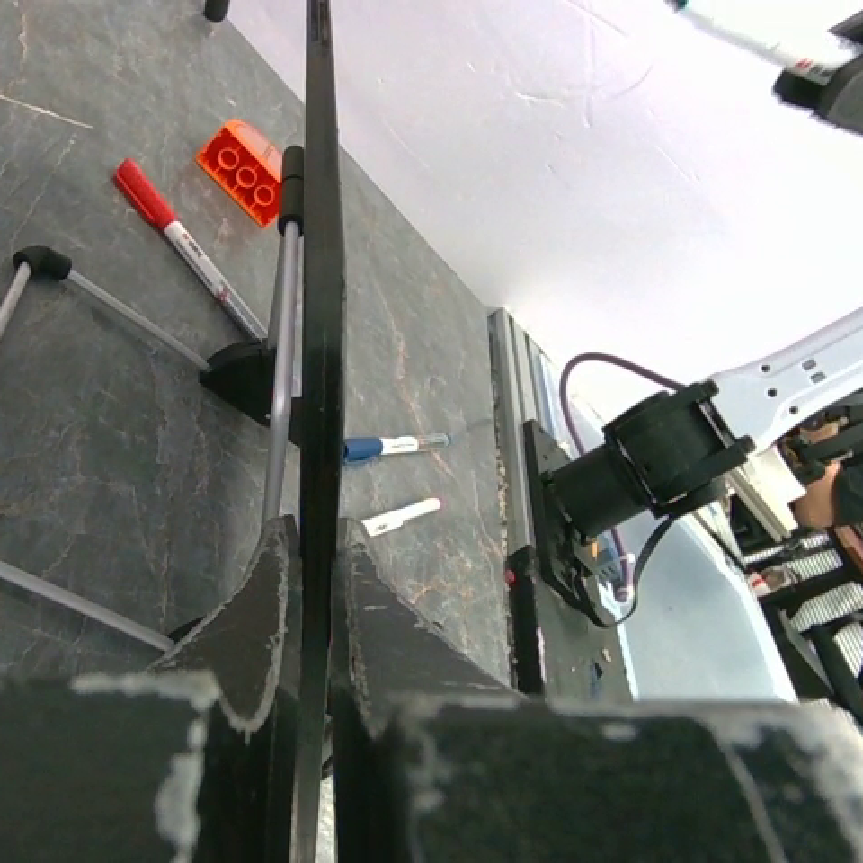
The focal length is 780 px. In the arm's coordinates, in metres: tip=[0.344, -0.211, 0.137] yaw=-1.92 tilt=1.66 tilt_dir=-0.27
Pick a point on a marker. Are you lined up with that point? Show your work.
Marker: pixel (151, 205)
Going straight down, the gripper lands at: (5, 749)
Gap right in the image ≈ -0.011 m (measured in the arm's xy plane; from this camera angle, the point appears right of the landing spot)
Gap up in the image ≈ 0.289 m
Image right, in the arm's axes = (cos(yaw), sin(yaw)) = (cos(-1.92), sin(-1.92)) = (-0.342, -0.940)
Image up, in the arm's axes = (-sin(yaw), cos(yaw)) = (0.940, -0.342)
Move = gap right × image right + gap up × image up = -0.011 × (-0.342, -0.940) + 0.289 × (0.940, -0.342) = (0.275, -0.088) m
Target = tip + move = (0.344, -0.211) + (0.275, -0.088) = (0.619, -0.299) m
Distance to move = √(0.275² + (-0.088)²) = 0.289 m
Lined up (within 0.02 m)? 0.289 ≥ 0.02, so no
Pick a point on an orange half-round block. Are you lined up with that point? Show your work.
Orange half-round block: pixel (241, 157)
Going straight down, the gripper lands at: (5, 749)
Gap right in the image ≈ 0.029 m
Gap up in the image ≈ 0.387 m
Image right, in the arm's axes = (cos(yaw), sin(yaw)) = (cos(-1.92), sin(-1.92)) = (-0.342, -0.940)
Image up, in the arm's axes = (-sin(yaw), cos(yaw)) = (0.940, -0.342)
Move = gap right × image right + gap up × image up = 0.029 × (-0.342, -0.940) + 0.387 × (0.940, -0.342) = (0.354, -0.160) m
Target = tip + move = (0.344, -0.211) + (0.354, -0.160) = (0.698, -0.371) m
Distance to move = √(0.354² + (-0.160)²) = 0.388 m
Lined up (within 0.02 m)? 0.388 ≥ 0.02, so no
